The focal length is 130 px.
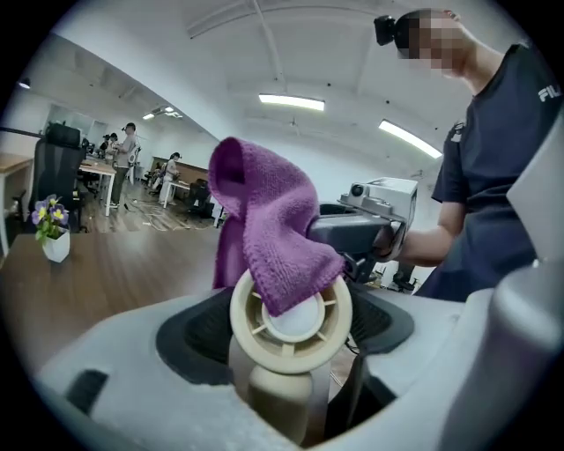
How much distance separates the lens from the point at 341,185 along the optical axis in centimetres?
315.2

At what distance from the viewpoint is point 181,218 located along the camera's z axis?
9.022 ft

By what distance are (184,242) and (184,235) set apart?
7.8 cm

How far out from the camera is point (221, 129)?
275.7 cm

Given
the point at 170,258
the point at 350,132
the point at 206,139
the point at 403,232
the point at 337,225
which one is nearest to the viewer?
the point at 337,225

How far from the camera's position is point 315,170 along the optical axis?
325.6cm

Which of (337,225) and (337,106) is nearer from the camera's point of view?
(337,225)

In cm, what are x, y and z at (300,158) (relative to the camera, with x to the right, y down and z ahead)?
(35.8, -171.2, 331.2)

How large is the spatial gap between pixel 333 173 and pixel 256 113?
8.927 ft

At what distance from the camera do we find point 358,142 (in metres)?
2.769

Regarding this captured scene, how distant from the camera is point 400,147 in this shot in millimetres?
2205

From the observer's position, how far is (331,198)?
3220 mm

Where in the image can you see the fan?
[292,317]

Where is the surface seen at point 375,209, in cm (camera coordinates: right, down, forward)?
(11.0, -1.7, 14.6)

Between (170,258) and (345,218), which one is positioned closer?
(345,218)

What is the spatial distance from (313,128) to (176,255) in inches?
148.18

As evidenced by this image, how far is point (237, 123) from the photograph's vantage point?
10.277 feet

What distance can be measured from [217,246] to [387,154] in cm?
395.9
